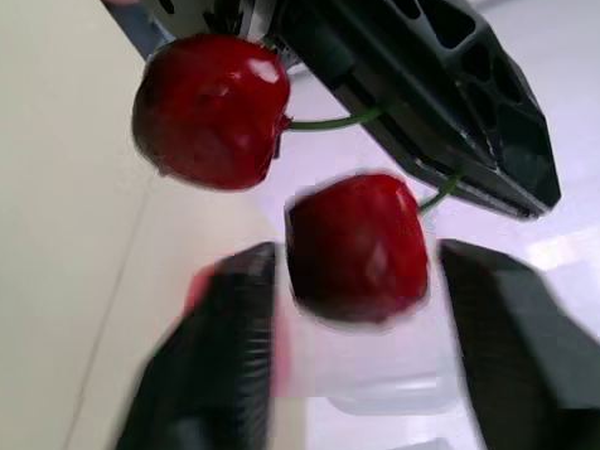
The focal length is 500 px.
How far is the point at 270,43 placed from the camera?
116mm

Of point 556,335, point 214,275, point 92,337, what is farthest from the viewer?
point 92,337

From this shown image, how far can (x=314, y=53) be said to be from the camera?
0.345ft

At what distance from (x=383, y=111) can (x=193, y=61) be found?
3.9cm

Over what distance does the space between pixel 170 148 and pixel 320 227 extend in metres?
0.034

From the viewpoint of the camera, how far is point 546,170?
0.095 metres

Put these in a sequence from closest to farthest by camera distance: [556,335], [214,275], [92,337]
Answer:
1. [556,335]
2. [214,275]
3. [92,337]

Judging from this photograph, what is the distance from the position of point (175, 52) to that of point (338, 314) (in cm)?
5.7

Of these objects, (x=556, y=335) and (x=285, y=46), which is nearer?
(x=556, y=335)

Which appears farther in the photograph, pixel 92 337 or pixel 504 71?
pixel 92 337

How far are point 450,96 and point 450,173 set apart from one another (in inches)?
0.68

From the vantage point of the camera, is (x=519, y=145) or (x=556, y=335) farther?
(x=519, y=145)

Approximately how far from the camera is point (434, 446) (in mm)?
340

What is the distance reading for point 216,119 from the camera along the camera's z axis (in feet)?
0.297

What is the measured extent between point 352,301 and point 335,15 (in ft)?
0.181

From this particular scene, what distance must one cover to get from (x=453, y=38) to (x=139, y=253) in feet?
1.335

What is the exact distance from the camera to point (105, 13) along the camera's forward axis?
507 millimetres

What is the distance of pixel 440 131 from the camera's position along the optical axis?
9.0 centimetres

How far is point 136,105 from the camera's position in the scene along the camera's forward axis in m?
0.094

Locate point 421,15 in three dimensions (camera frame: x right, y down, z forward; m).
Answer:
(0.022, -0.039, 0.089)

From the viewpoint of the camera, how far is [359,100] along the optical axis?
0.344 ft

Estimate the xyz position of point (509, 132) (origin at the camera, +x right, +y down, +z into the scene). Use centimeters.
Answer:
(4.0, -1.7, 9.1)

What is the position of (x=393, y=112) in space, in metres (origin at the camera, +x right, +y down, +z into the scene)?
(0.019, -0.023, 0.098)
